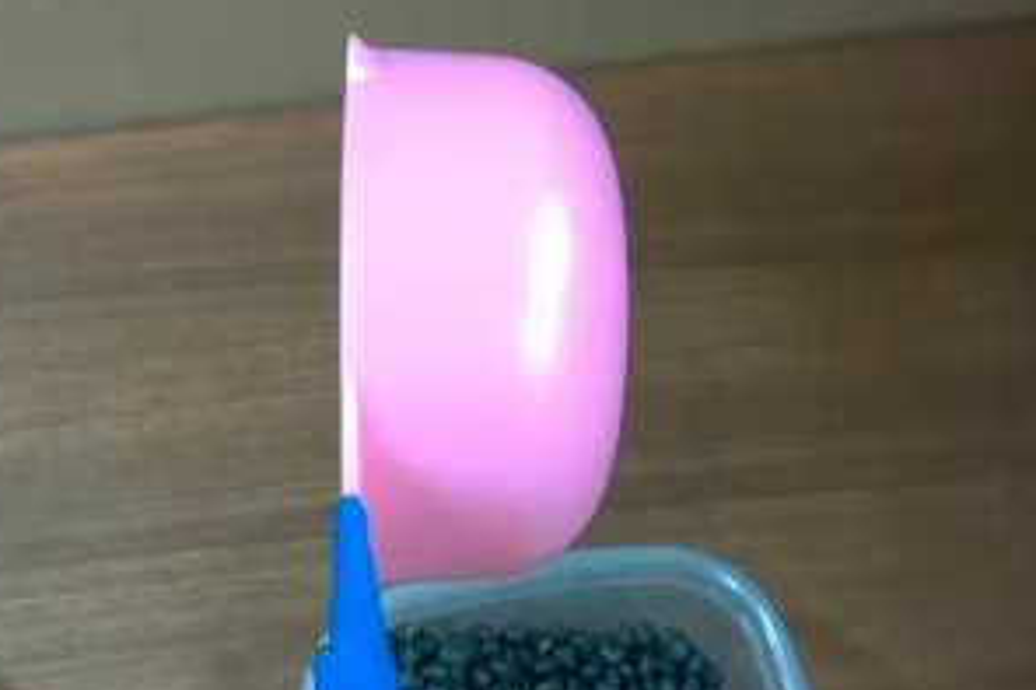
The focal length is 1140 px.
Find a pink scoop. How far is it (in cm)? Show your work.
Pixel: (484, 250)
Opposite edges: (341, 311), (624, 311)
Span in pixels = 624 - 341 = 283 px
Actual span ~ 3.3 cm
Depth = focal length * actual span / span in pixels = 1140 * 3.3 / 283 = 13.3 cm
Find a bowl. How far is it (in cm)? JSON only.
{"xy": [600, 586], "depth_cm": 38.5}
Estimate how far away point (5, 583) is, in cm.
45.5
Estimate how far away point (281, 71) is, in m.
0.55
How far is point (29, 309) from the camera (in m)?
0.51
